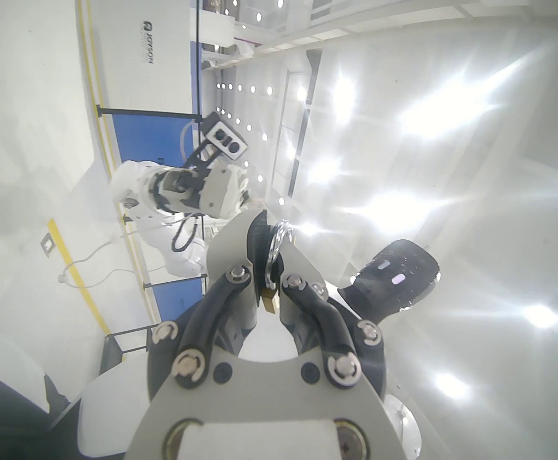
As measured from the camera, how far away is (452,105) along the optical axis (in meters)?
2.379

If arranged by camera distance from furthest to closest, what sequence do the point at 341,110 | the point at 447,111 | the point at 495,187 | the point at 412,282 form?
1. the point at 341,110
2. the point at 447,111
3. the point at 495,187
4. the point at 412,282

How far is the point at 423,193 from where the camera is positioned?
2820 millimetres

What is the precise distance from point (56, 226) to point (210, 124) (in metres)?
1.860

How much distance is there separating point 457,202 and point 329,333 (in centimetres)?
328.6

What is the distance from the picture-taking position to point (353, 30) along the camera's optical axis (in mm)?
3507

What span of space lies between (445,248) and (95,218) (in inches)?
165.55

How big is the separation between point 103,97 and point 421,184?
4106 millimetres

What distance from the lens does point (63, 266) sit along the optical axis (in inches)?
57.00

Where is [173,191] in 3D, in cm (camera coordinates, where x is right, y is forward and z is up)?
(-12.8, 27.2, 5.2)

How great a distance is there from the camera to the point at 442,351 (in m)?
2.667

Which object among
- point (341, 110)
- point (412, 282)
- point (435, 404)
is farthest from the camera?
point (341, 110)

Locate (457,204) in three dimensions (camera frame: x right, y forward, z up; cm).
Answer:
(227.7, 243.9, 30.8)

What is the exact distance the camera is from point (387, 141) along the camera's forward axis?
3265 mm

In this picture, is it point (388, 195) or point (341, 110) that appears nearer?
point (388, 195)

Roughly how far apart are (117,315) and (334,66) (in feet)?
18.831

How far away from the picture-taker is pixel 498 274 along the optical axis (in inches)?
81.14

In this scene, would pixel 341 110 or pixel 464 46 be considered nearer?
pixel 464 46

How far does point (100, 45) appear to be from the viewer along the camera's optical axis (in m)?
1.917

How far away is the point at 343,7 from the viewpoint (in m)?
3.717

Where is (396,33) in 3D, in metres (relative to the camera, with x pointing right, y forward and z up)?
(1.933, 2.929, 3.013)

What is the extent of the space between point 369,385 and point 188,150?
10.236 feet
